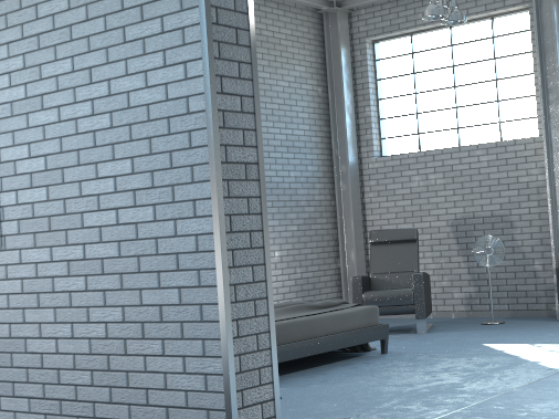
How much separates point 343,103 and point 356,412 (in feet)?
22.5

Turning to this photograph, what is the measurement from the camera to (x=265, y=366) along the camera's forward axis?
4.15 metres

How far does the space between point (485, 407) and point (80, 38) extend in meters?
3.05

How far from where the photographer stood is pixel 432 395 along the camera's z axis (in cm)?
617

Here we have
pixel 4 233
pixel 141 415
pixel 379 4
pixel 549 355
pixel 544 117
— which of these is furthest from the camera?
pixel 379 4

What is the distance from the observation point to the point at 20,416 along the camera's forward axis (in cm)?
483

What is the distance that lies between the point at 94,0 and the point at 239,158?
104cm

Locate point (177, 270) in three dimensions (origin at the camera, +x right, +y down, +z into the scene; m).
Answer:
(-0.43, 0.26, 4.14)

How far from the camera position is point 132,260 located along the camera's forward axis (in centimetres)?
431

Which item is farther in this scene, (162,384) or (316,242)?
(316,242)

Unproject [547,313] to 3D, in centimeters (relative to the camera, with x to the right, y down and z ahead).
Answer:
(298, 115, 1078)

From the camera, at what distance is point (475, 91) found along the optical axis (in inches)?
454

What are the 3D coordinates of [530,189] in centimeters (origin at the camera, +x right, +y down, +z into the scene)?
(282, -22, 1089)

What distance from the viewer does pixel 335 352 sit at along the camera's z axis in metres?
8.92

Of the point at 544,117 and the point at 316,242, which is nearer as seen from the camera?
the point at 544,117

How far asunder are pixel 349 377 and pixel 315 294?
4655 mm

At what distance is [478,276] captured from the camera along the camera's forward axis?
37.1 ft

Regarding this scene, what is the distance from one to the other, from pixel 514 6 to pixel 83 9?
7.53m

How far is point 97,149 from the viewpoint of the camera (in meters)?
4.44

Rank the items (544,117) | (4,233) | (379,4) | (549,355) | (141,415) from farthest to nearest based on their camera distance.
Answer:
(379,4)
(544,117)
(549,355)
(4,233)
(141,415)

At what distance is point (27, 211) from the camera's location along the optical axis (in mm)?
4770

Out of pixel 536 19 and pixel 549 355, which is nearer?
pixel 549 355

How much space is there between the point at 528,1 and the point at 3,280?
7752mm
